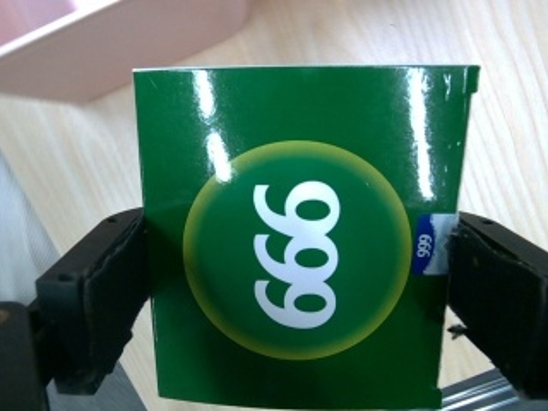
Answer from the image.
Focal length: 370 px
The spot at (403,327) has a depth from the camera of nine centimetres.
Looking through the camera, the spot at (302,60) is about twenty-six centimetres away.
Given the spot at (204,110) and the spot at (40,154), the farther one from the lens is the spot at (40,154).
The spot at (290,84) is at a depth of eight centimetres.
